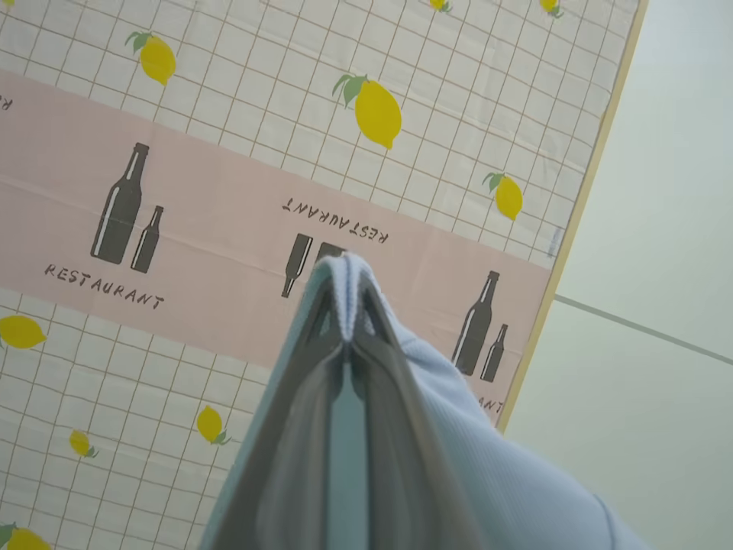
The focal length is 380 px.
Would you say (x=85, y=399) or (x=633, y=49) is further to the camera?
(x=633, y=49)

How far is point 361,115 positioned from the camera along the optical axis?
1.943 ft

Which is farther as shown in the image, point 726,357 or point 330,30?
point 726,357

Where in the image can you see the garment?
(501, 473)

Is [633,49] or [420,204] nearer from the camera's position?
[420,204]

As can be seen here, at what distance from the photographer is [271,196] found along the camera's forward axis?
22.48 inches

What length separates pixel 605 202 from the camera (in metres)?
0.85

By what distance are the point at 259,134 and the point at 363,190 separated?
185mm

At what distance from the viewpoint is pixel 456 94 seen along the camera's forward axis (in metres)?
0.63

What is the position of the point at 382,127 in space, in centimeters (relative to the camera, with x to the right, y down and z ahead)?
(2.6, -24.1, 60.2)

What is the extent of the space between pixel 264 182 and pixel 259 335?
0.796 ft

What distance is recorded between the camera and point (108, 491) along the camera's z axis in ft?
1.81

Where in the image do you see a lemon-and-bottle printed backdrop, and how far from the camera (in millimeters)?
[73, 230], 506 millimeters

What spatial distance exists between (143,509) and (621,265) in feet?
3.46

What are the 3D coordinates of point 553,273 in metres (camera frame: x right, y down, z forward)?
(0.339, -0.005, 0.709)

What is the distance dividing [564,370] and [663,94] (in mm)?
678

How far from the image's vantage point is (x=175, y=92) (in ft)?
1.71

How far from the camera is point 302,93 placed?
56.6cm

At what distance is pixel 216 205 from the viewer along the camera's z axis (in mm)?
552
